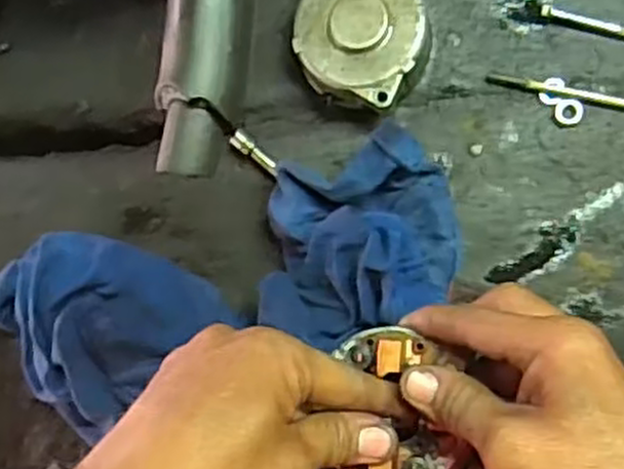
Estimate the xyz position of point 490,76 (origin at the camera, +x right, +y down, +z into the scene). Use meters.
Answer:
(0.110, -0.097, 0.502)

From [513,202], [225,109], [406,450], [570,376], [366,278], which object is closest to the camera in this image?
[225,109]

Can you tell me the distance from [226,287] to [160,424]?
0.232 m

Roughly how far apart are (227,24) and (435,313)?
0.540ft

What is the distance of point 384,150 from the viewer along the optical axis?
0.467 m

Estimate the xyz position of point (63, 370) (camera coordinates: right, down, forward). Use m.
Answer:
(-0.155, 0.086, 0.501)

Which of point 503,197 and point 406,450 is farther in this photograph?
point 503,197

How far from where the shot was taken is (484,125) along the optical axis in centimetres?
49.5

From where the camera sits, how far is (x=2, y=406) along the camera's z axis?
544mm

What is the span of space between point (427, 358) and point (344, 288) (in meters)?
0.095

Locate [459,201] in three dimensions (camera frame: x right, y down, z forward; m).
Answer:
(0.091, -0.020, 0.498)

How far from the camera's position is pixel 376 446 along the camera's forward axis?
349 millimetres

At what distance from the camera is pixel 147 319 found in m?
0.499

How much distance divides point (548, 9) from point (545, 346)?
0.255m

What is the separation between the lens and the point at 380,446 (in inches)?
13.74

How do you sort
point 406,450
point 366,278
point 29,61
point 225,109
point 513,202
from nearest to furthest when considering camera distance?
point 225,109
point 406,450
point 366,278
point 513,202
point 29,61

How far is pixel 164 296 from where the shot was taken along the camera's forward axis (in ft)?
1.644

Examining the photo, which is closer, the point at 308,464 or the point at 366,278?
the point at 308,464

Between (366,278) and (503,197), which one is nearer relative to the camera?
(366,278)

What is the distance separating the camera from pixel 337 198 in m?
0.465

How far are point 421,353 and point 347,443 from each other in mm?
61

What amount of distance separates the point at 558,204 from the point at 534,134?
0.150ft

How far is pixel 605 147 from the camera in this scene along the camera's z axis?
0.489 meters
